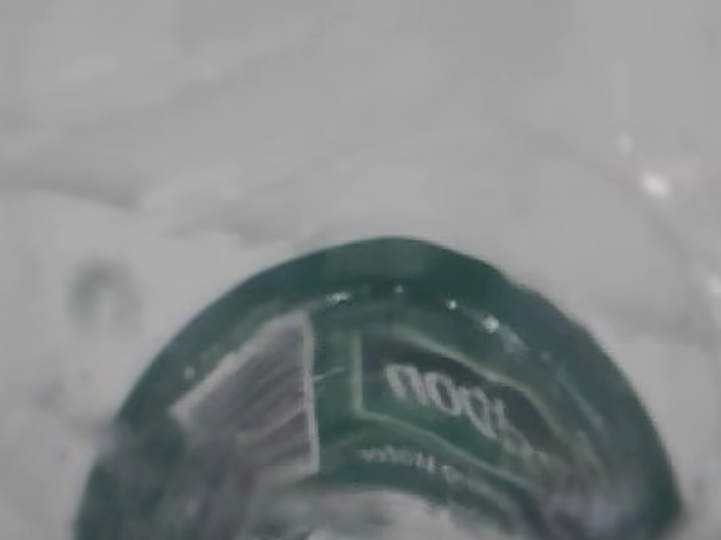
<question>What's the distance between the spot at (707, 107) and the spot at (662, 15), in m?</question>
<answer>0.048m</answer>
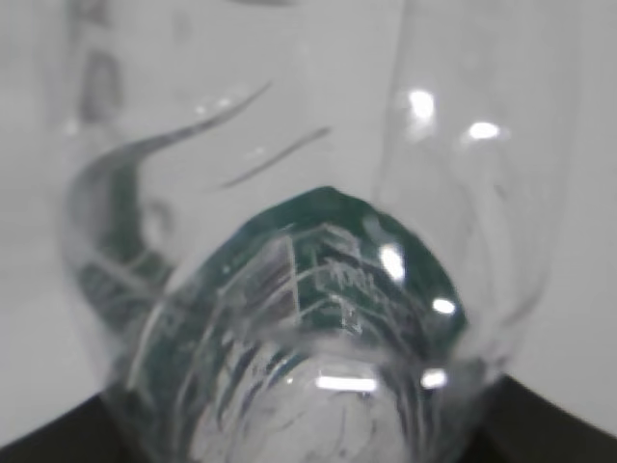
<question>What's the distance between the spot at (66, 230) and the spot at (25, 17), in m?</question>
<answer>0.112m</answer>
